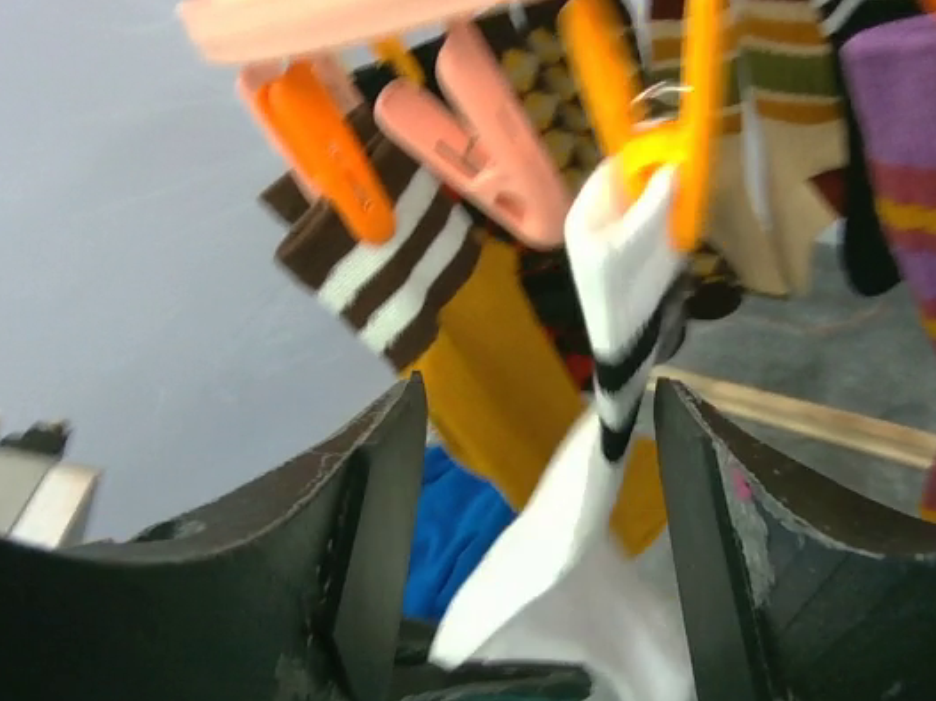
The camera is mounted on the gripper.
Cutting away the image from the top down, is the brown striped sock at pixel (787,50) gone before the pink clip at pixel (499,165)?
yes
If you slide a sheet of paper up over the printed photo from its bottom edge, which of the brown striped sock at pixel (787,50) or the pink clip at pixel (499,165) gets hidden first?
the pink clip
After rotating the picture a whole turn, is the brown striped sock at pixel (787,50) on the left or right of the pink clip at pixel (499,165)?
right
